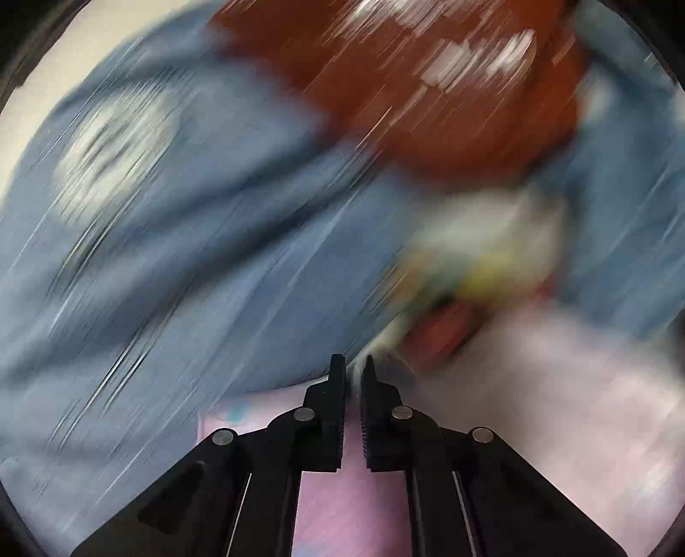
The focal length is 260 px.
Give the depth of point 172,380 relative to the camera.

Seen from the camera, point 172,380 lies at a depth of 5 in.

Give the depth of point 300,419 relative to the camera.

Seen from the camera, point 300,419 lies at a depth of 3 in.

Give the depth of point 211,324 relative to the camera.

Seen from the camera, point 211,324 lies at a depth of 5 in.

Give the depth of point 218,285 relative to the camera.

Seen from the camera, point 218,285 lies at a depth of 5 in.

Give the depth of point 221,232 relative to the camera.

Seen from the camera, point 221,232 lies at a depth of 5 in.

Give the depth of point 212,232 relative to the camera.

Seen from the camera, point 212,232 lies at a depth of 5 in.

